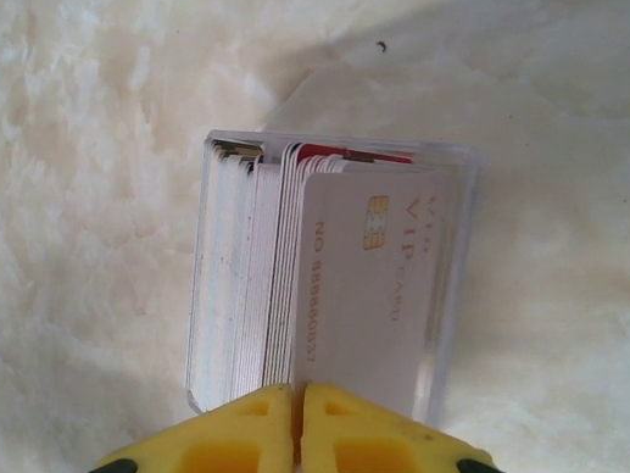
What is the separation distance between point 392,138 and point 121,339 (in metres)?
0.21

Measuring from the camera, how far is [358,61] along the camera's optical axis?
0.591 feet

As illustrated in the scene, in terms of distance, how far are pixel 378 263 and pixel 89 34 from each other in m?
0.27

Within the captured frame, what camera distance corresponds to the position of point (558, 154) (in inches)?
5.68

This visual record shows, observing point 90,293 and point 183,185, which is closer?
point 183,185

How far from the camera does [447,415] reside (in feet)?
0.56

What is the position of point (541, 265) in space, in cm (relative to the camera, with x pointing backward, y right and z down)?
(-14.9, 6.9, 0.9)

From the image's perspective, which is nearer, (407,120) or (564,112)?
(564,112)

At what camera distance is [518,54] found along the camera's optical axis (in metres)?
0.15

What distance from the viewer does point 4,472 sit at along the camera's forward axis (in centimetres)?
40.0

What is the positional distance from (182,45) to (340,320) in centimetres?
18.9

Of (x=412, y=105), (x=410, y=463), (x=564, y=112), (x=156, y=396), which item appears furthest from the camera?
(x=156, y=396)

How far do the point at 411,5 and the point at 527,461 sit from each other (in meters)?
0.16

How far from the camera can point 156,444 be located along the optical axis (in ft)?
0.22

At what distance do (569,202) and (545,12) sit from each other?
2.26 inches

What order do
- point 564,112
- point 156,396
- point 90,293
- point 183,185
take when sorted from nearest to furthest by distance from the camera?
1. point 564,112
2. point 183,185
3. point 156,396
4. point 90,293

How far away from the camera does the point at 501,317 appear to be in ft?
0.52

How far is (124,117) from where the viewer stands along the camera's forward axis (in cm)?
26.9

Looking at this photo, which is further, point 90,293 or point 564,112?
point 90,293

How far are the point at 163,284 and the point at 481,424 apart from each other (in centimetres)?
17.1

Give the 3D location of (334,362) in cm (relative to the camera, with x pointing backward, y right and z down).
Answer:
(-10.6, 0.4, 2.8)

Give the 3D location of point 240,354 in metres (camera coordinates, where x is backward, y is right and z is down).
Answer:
(-0.124, -0.019, 0.030)

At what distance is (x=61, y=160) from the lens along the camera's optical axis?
31.3 centimetres
